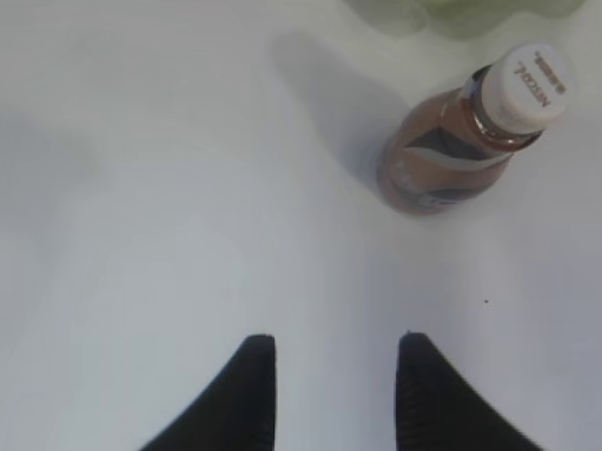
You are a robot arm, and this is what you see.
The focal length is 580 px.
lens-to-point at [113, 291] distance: 35.1 centimetres
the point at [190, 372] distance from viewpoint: 34.8 centimetres
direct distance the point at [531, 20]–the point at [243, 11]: 19.8 centimetres
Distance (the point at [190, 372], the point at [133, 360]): 3.3 centimetres
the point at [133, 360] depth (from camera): 34.6 centimetres
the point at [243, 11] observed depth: 38.0 centimetres
